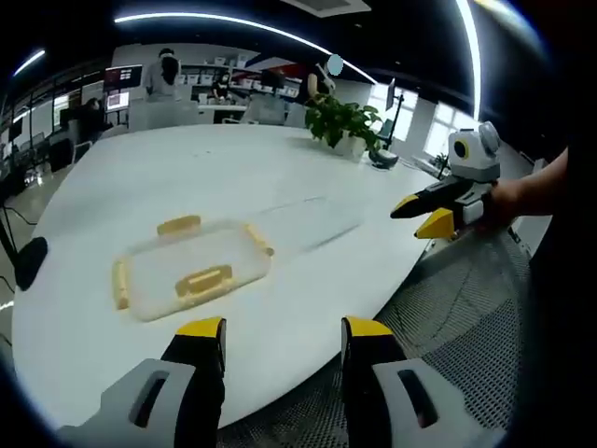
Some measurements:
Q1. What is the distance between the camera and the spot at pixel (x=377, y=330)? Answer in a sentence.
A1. Its depth is about 8.6 centimetres.

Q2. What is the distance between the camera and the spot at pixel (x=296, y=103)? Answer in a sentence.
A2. Its depth is about 155.1 centimetres.

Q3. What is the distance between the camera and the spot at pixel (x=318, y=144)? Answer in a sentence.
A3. Its depth is about 95.6 centimetres.

